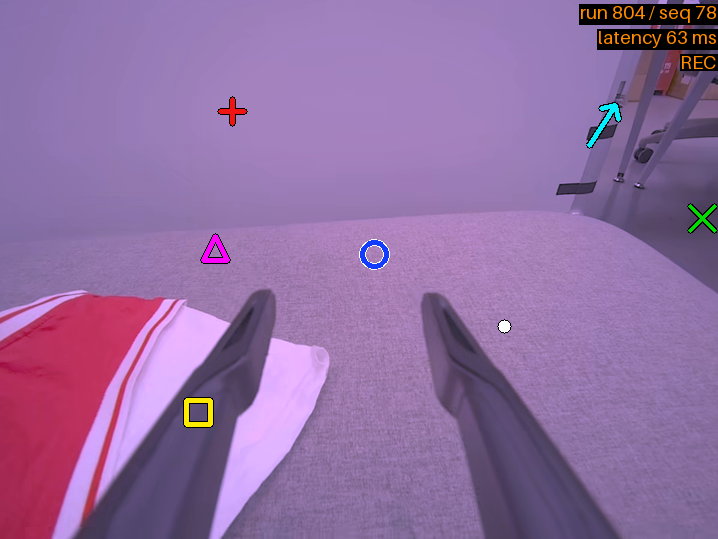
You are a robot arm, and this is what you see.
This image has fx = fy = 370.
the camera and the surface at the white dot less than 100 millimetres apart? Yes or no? No.
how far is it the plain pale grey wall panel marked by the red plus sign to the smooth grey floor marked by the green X 1434 millimetres.
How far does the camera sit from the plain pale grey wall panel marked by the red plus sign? 524 millimetres.
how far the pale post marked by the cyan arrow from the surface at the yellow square 709 millimetres.
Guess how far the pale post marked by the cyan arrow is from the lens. 567 millimetres.
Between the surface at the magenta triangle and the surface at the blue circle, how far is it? 150 millimetres.
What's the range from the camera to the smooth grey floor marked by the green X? 1185 millimetres.
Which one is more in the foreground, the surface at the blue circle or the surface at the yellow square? The surface at the yellow square.
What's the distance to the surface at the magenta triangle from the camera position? 340 millimetres.
